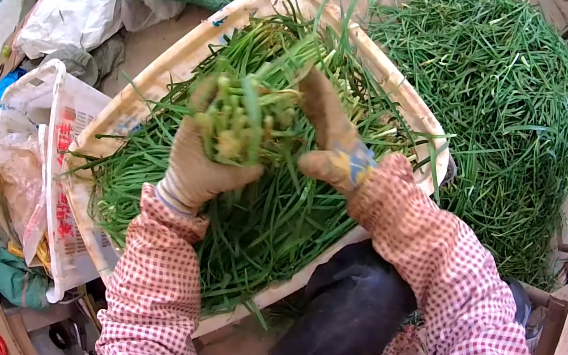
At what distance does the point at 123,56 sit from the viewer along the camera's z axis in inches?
34.77

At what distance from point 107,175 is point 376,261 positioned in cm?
59.1

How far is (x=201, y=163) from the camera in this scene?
260 millimetres

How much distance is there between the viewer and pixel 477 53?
52.9 cm

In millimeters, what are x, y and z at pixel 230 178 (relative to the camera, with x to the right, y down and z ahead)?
(-51, 2, 262)

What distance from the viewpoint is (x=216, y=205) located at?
32.6 centimetres

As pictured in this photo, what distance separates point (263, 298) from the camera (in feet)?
1.331

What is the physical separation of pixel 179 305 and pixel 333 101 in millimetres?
303

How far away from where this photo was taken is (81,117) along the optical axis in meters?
0.628

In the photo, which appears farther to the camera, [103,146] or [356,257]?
[103,146]

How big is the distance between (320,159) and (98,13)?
1118 millimetres

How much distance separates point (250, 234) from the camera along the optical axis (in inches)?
18.50

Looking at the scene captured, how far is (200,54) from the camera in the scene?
50.0 centimetres

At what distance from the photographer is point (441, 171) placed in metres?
0.374

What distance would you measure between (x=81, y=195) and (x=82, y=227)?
77 millimetres

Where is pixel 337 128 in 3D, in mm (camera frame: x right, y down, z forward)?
(57, -51, 286)

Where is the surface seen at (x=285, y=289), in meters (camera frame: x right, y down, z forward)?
(0.005, 0.173, 0.401)

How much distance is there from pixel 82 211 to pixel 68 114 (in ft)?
1.019

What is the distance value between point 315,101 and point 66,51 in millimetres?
1057
